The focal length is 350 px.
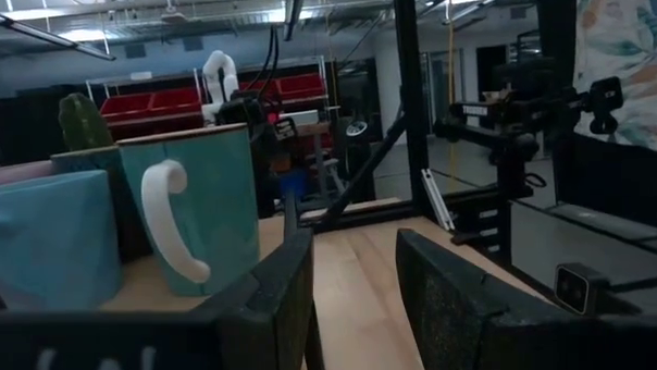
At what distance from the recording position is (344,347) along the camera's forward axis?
40.3 cm

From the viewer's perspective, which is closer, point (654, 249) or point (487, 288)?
point (487, 288)

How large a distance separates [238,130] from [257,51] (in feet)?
15.218

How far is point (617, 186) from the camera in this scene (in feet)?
7.572

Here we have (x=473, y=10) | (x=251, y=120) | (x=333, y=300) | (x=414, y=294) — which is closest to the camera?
(x=414, y=294)

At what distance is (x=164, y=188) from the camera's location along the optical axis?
8.18 inches

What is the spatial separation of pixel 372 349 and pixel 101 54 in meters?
4.965

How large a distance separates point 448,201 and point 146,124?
303.9 centimetres

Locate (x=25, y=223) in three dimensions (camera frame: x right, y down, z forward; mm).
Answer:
(-196, 25, 225)

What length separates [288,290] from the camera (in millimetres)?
68

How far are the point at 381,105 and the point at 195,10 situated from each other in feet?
8.127

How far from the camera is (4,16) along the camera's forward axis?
11.302ft

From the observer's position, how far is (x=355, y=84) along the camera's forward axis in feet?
14.792

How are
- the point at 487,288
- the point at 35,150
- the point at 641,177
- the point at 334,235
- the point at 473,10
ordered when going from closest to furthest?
the point at 487,288 < the point at 334,235 < the point at 641,177 < the point at 35,150 < the point at 473,10

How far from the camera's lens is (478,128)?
0.854 meters

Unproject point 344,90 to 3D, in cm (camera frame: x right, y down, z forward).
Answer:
(19.8, -119.7, 449.1)

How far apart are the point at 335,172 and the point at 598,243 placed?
76.71 inches

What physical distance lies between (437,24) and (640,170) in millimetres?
3266

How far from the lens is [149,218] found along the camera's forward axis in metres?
0.203

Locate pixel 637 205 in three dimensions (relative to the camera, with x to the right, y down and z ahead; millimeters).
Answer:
(1957, 127, 2203)

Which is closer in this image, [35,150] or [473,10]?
[35,150]

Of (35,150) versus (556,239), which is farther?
(35,150)

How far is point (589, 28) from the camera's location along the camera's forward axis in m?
2.212
